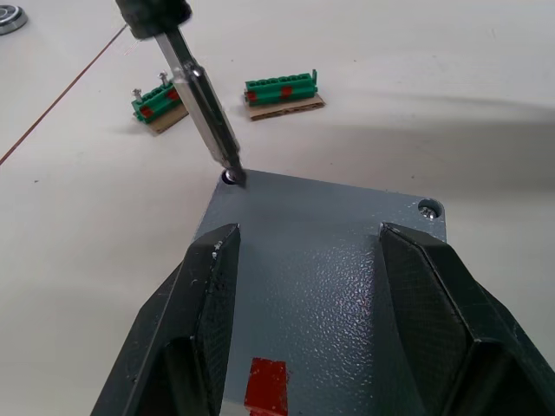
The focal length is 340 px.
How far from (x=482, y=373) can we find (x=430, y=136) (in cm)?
17.8

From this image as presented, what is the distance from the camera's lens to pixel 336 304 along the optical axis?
0.09 meters

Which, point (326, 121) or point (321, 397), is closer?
point (321, 397)

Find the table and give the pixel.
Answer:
(434, 113)

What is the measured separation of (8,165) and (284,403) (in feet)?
0.76

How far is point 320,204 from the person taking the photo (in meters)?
0.11

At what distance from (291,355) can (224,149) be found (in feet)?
0.21

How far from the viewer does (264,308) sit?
0.298 feet

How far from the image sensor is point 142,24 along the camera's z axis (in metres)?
0.08

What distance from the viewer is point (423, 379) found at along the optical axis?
70mm

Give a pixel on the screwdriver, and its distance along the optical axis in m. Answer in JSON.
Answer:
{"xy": [201, 103], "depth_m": 0.096}

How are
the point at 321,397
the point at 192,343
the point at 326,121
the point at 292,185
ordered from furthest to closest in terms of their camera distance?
1. the point at 326,121
2. the point at 292,185
3. the point at 321,397
4. the point at 192,343

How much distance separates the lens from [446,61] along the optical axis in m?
0.26

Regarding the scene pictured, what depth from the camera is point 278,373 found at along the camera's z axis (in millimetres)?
81

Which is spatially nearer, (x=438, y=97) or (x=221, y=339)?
(x=221, y=339)

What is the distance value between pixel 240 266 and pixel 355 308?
3.4 cm

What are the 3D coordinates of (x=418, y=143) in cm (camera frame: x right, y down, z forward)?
(8.5, -3.9, 20.6)

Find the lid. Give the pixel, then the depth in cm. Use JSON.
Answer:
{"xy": [321, 261], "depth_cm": 9.8}

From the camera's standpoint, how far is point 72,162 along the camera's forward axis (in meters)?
0.21

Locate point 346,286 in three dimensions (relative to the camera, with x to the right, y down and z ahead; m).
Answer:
(0.019, 0.022, 0.093)
